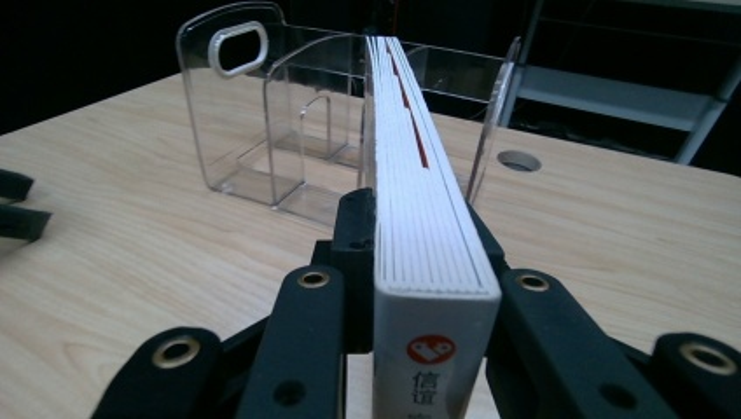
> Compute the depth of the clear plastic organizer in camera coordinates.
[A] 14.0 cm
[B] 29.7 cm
B
